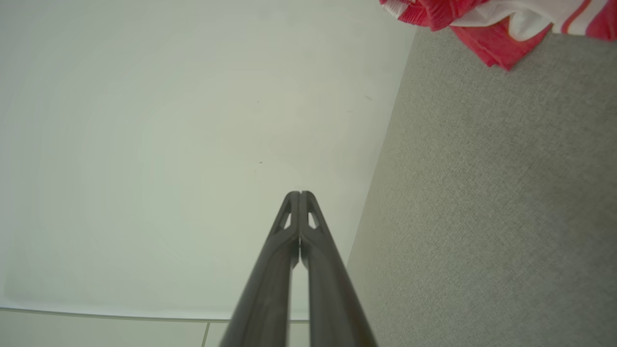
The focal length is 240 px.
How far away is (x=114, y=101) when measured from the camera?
19.98 inches

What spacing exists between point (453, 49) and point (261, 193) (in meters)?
0.55

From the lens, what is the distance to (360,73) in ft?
1.55

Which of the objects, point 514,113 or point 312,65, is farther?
point 312,65

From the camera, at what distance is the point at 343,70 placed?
47.1 cm

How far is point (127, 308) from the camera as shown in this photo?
107.1 cm

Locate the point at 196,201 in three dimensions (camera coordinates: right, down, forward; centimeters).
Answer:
(-32.2, 8.3, 67.9)

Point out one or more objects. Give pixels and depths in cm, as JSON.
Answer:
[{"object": "garment", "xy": [491, 29], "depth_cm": 15.4}]

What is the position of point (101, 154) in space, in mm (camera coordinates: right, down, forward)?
(-527, -47, 586)

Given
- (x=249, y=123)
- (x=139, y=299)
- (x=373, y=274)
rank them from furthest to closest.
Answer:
1. (x=139, y=299)
2. (x=249, y=123)
3. (x=373, y=274)

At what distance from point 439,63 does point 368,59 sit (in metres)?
0.24

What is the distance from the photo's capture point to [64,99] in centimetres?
49.7

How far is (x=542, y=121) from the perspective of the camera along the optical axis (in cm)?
12.6

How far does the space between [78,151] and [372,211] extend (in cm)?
72.8

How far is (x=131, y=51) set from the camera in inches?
17.76

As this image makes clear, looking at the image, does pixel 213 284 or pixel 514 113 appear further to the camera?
pixel 213 284

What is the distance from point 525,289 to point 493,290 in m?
0.02

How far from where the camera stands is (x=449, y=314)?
19.3 cm
